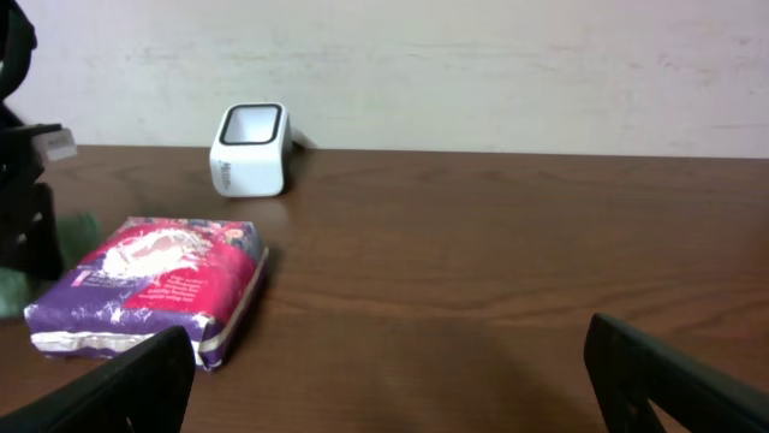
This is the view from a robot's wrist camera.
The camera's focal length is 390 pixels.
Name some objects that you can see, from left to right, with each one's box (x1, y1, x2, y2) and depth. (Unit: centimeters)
1. pink and purple package: [25, 218, 268, 369], 27.9 cm
2. white square device: [209, 103, 292, 197], 46.6 cm

